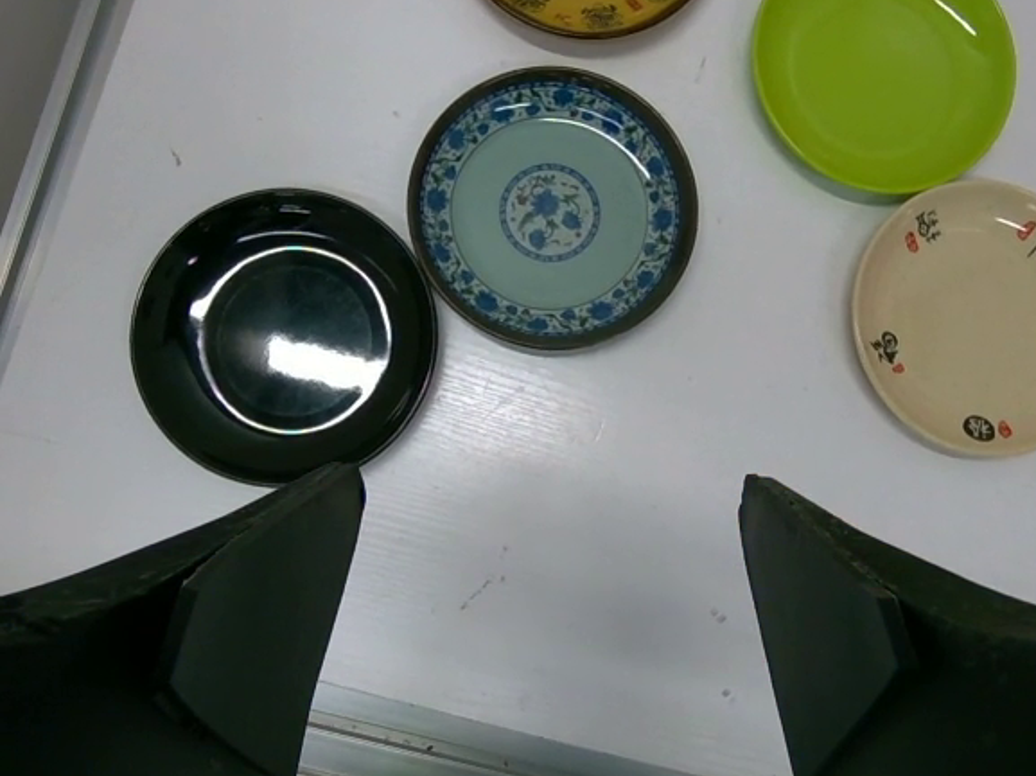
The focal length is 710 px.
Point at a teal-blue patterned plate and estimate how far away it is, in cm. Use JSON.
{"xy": [552, 198], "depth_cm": 37.8}
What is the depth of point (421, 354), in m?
0.359
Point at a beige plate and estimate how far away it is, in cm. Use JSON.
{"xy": [983, 293], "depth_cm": 39.5}
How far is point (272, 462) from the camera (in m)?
0.349
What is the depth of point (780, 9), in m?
0.393
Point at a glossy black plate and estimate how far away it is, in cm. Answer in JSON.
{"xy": [284, 329], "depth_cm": 35.9}
